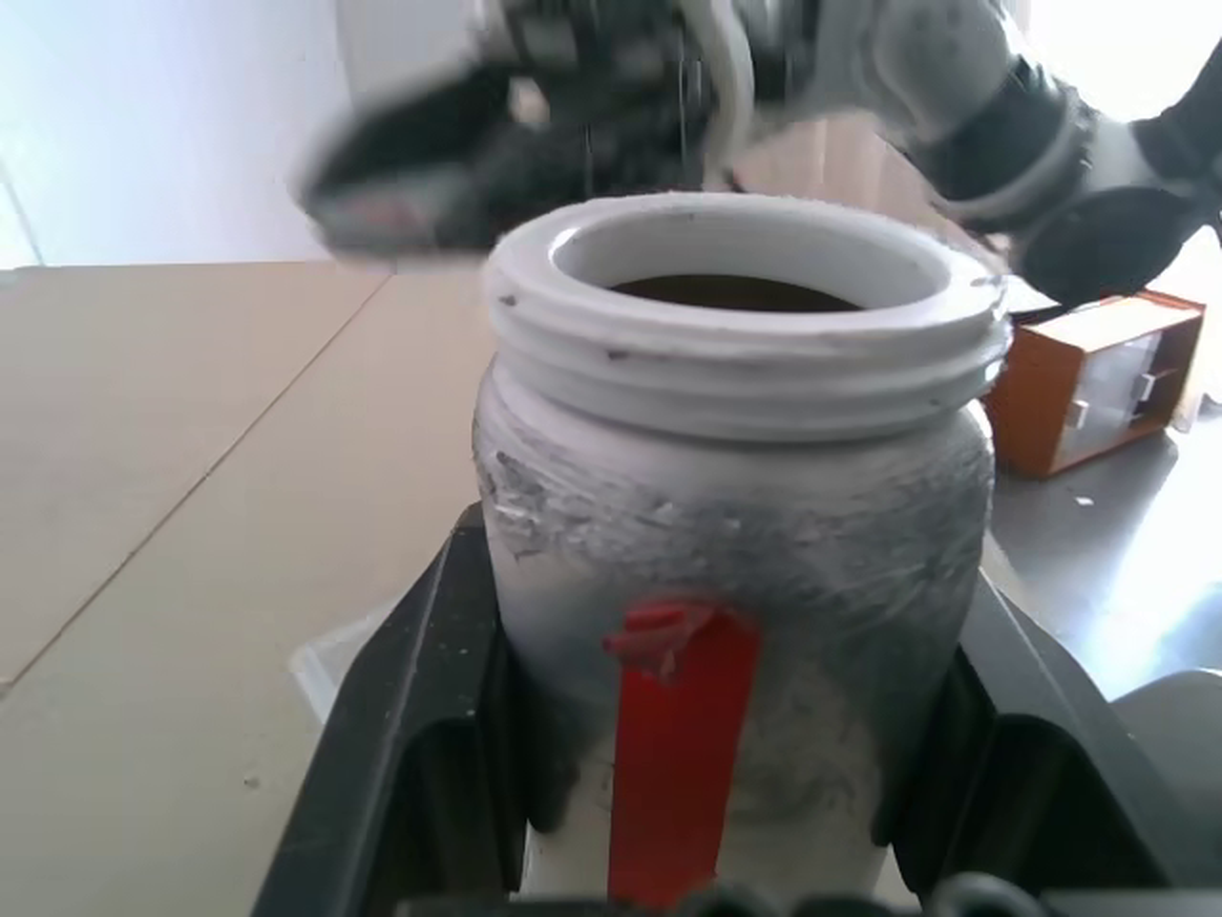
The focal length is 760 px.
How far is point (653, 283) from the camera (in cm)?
7.0
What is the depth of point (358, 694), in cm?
6.0
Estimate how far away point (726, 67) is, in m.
0.194
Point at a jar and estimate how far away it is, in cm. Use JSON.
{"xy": [770, 463], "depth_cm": 5.3}
